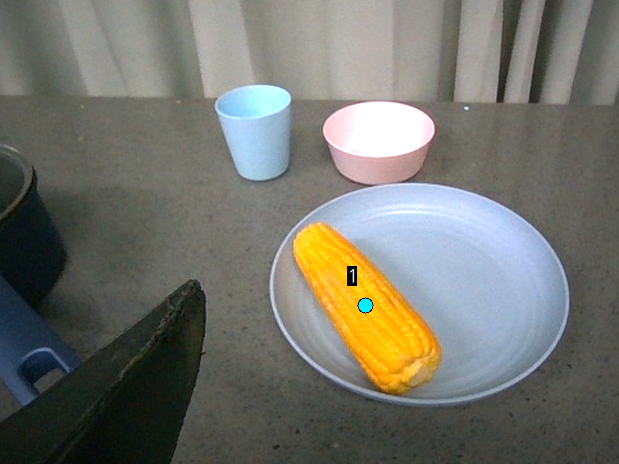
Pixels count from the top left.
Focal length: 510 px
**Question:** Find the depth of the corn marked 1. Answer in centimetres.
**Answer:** 34.1

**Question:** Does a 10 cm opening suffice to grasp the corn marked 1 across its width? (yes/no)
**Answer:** yes

